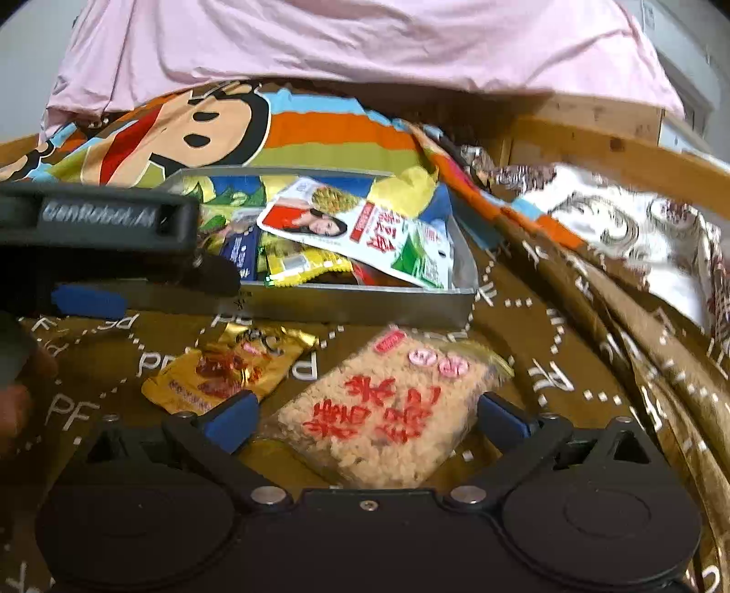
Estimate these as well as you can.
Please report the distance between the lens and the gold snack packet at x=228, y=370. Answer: 17.6 centimeters
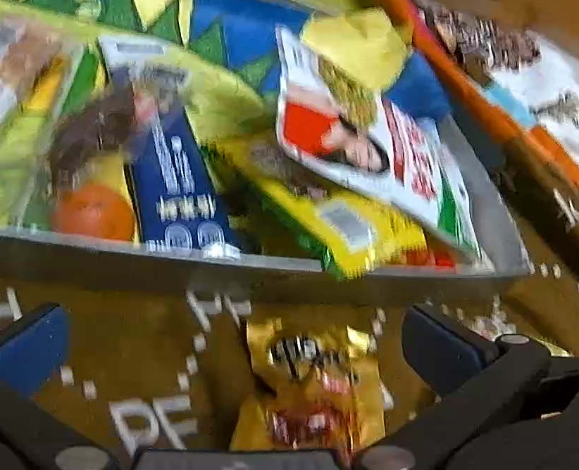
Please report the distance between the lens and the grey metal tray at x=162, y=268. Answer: 19.2 centimeters
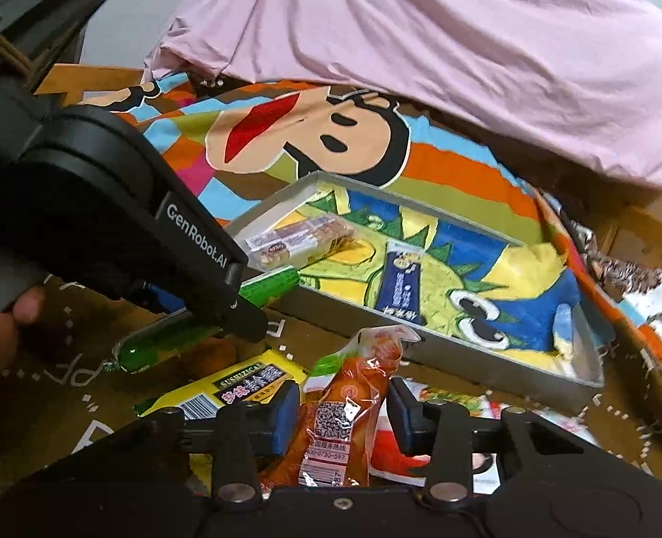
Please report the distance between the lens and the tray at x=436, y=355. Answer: 24.8 centimeters
